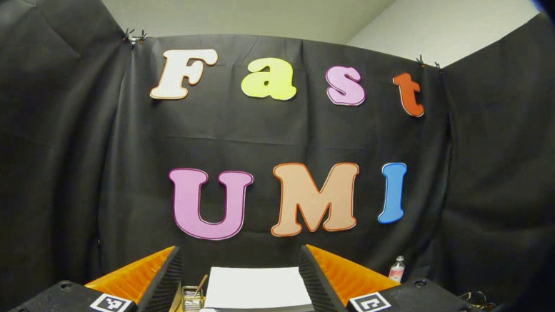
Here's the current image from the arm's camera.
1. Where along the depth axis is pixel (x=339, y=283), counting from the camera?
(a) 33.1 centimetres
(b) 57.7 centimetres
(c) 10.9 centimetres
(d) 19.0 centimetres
(c) 10.9 centimetres
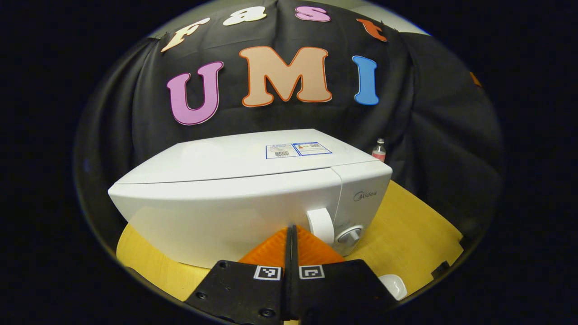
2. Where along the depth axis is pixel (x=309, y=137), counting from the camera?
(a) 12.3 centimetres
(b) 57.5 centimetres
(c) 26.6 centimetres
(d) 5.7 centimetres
(c) 26.6 centimetres
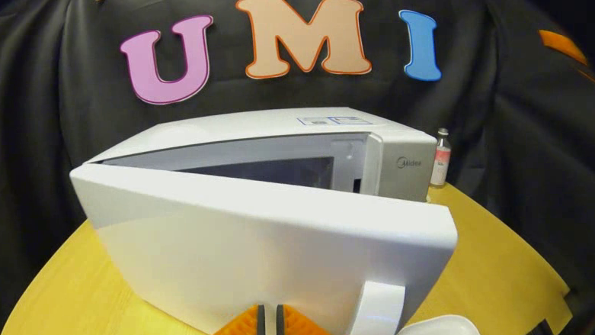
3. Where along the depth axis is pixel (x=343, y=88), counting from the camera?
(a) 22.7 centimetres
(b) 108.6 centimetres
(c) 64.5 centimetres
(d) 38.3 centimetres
(c) 64.5 centimetres
